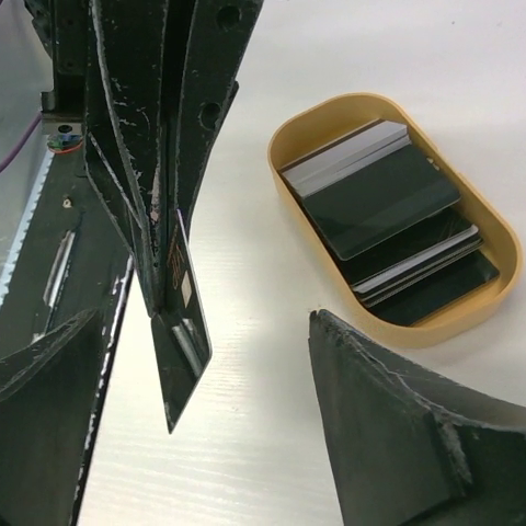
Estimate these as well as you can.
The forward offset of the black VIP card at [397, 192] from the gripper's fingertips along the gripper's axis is 5.9 inches.
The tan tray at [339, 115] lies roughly 10.6 inches from the fingertips.
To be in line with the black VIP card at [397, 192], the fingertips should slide 4.9 inches right.
